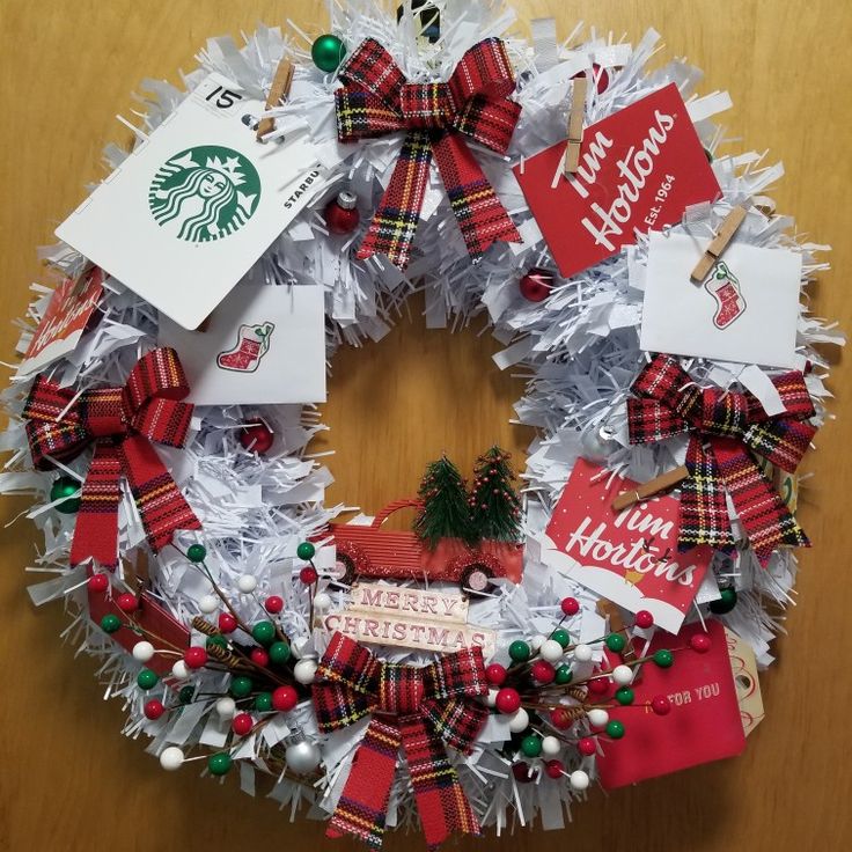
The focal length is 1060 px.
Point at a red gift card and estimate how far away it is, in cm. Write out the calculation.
Location: (619, 181)
Endpoints: (543, 232), (693, 130)
Span in the image = sqrt((693 - 543)**2 + (232 - 130)**2) = 181 px
True span ~ 8.8 cm
Distance = focal length * true span / span in the image = 1060 * 8.8 / 181 = 51.5 cm
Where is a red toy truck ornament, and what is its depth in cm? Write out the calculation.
Location: (418, 556)
Endpoints: (335, 544), (522, 567)
Span in the image = sqrt((522 - 335)**2 + (567 - 544)**2) = 188 px
True span ~ 9.7 cm
Distance = focal length * true span / span in the image = 1060 * 9.7 / 188 = 54.7 cm
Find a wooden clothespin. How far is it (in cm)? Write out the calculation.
Location: (575, 125)
Endpoints: (570, 174), (582, 75)
Span in the image = sqrt((582 - 570)**2 + (174 - 75)**2) = 100 px
True span ~ 4.7 cm
Distance = focal length * true span / span in the image = 1060 * 4.7 / 100 = 49.8 cm
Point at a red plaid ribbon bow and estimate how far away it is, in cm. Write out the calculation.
Location: (430, 136)
Endpoints: (372, 38), (474, 258)
Span in the image = sqrt((474 - 372)**2 + (258 - 38)**2) = 242 px
True span ~ 11.5 cm
Distance = focal length * true span / span in the image = 1060 * 11.5 / 242 = 50.4 cm
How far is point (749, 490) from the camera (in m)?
0.501
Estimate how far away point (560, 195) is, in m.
0.512
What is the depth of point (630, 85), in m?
0.513
